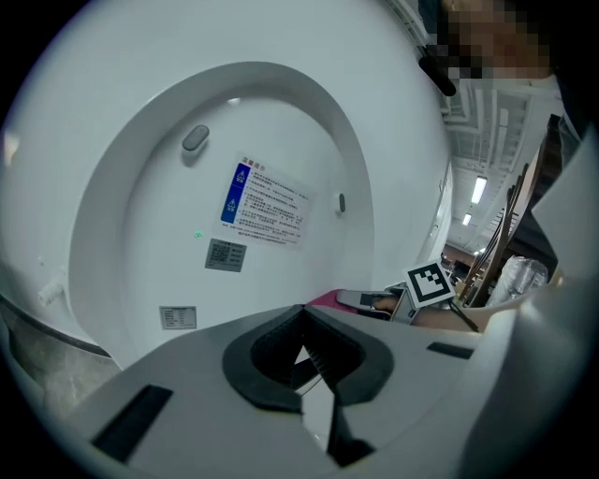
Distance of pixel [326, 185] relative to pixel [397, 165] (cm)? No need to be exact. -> about 65 centimeters
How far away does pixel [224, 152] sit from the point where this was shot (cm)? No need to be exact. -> about 15 centimeters
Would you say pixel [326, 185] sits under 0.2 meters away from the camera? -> no
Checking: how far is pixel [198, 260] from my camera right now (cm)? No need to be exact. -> about 15 centimeters
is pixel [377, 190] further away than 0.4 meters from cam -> yes
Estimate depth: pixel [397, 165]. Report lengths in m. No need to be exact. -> about 0.60 meters
